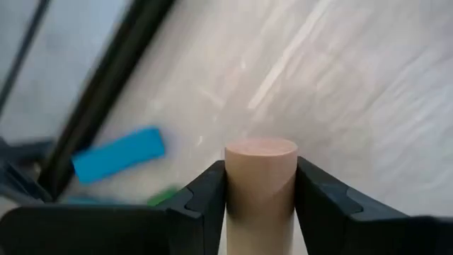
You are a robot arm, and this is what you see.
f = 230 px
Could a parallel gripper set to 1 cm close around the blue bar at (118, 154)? No
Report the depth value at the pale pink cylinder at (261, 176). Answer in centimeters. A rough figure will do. 9 cm
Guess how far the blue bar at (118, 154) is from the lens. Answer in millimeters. 175 mm
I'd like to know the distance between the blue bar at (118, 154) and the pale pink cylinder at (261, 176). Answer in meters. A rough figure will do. 0.13 m
